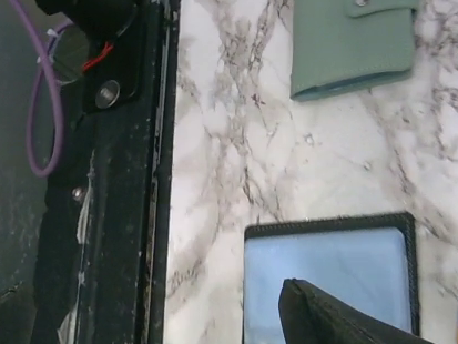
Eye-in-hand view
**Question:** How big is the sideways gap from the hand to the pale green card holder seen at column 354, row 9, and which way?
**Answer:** 12.4 cm to the right.

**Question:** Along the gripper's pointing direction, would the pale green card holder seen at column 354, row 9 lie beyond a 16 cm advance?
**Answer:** Yes.

